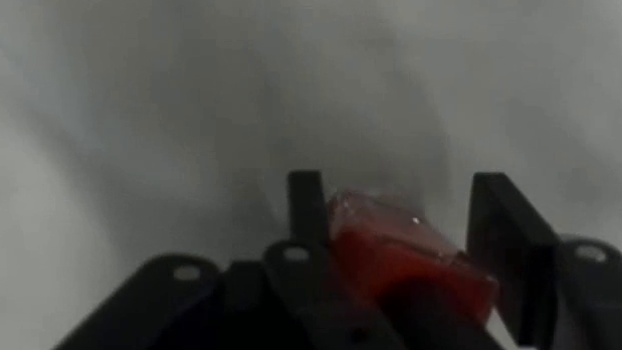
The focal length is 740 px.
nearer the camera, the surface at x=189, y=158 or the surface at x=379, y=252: The surface at x=379, y=252.
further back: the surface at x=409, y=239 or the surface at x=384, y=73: The surface at x=384, y=73.
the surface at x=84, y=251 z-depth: 7.0 in.
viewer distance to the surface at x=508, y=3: 7.0 in.
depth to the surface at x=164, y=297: 4.4 in.
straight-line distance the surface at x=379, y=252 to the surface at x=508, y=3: 3.0 in.
